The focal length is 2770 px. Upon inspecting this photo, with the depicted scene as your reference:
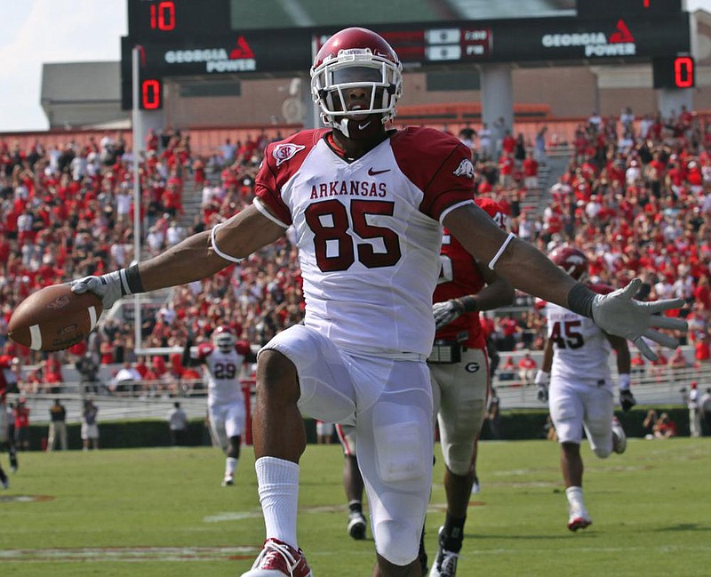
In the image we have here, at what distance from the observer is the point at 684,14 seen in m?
60.6

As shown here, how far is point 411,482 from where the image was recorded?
9094mm

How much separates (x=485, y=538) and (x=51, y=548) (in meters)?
2.72

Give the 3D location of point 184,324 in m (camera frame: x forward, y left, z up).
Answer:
(53.00, 3.27, -0.68)

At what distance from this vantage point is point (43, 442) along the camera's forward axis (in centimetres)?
4987

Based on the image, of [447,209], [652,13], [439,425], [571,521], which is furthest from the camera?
[652,13]

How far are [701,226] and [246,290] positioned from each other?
866cm

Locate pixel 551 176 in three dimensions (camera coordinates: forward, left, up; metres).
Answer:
(62.81, -4.44, 2.54)

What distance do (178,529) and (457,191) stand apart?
407 inches

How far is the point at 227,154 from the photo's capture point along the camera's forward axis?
6612 centimetres

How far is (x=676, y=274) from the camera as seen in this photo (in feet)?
158

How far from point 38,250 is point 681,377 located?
1750 cm

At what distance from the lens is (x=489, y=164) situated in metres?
59.3

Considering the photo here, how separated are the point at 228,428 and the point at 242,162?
3428 cm

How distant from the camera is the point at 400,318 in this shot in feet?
30.9

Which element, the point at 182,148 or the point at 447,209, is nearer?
the point at 447,209

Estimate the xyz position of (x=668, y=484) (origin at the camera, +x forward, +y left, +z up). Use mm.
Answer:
(24859, -2812, -1755)

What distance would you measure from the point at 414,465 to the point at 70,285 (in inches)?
68.8

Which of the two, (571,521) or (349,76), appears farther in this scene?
(571,521)

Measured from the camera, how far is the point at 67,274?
57.5 m

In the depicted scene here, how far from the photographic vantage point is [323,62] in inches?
380

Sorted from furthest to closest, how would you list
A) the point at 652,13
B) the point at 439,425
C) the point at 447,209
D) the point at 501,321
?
the point at 652,13 > the point at 501,321 > the point at 439,425 > the point at 447,209

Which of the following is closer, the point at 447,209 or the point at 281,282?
the point at 447,209
